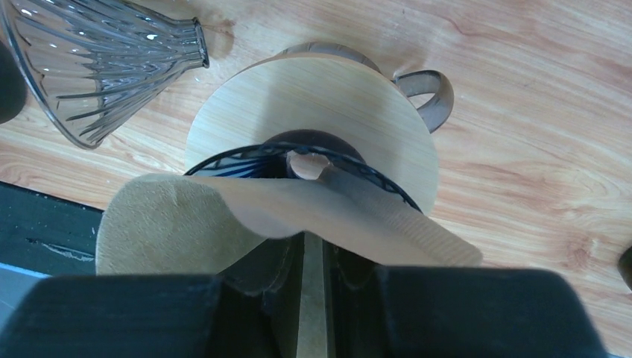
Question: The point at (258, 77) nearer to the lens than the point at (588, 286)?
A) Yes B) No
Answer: A) Yes

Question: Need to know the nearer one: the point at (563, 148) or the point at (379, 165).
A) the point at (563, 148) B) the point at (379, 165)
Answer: B) the point at (379, 165)

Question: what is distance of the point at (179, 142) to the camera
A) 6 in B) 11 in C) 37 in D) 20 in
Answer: B) 11 in

